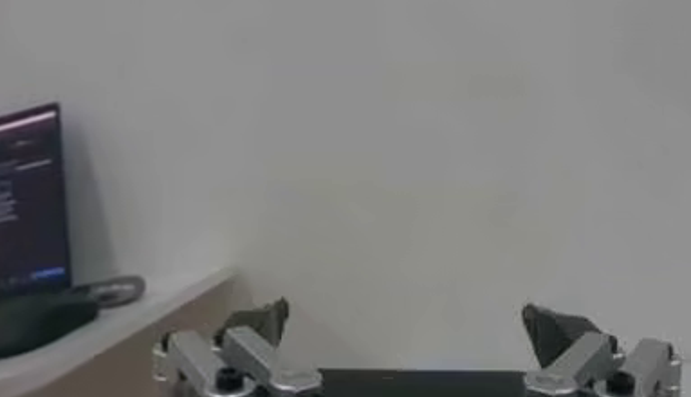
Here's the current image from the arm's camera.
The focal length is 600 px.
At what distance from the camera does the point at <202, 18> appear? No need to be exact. 30 inches
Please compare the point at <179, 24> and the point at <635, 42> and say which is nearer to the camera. the point at <635, 42>
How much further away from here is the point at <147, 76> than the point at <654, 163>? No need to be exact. 7 inches
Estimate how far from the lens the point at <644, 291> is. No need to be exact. 26 inches
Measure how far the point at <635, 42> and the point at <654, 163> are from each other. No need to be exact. 5 inches
